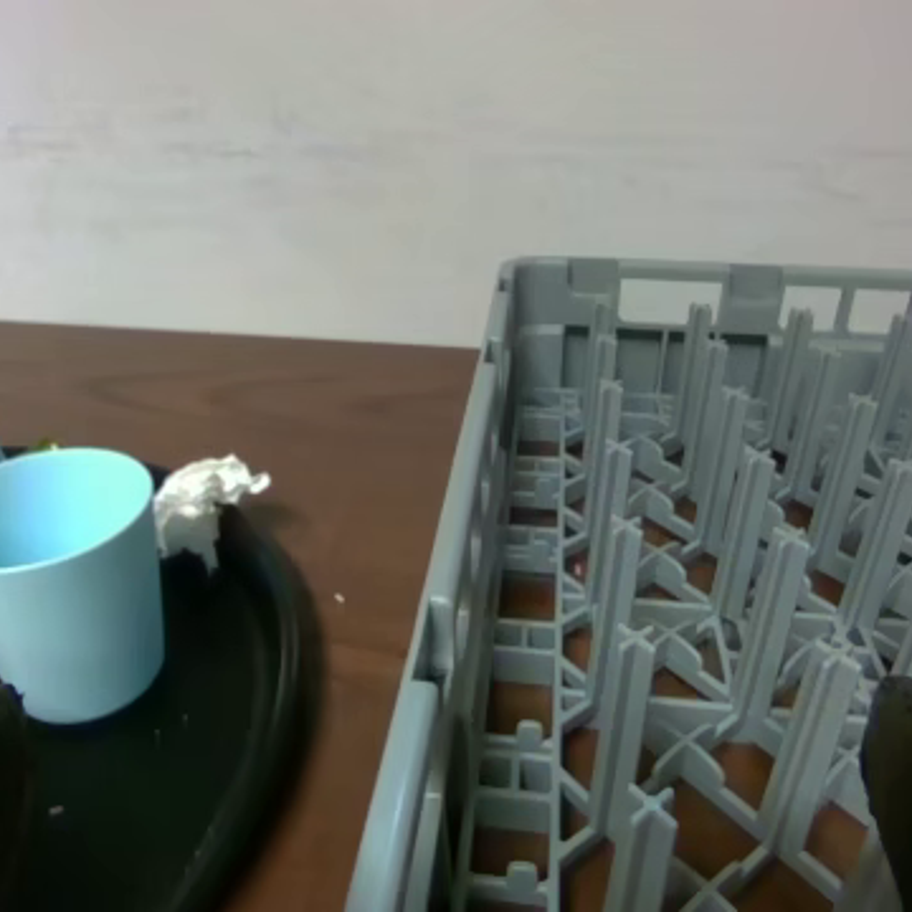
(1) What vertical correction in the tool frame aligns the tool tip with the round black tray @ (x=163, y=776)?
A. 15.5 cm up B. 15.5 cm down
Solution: B
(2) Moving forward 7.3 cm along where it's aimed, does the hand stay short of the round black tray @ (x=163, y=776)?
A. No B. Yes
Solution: B
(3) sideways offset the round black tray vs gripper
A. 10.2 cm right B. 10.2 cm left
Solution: B
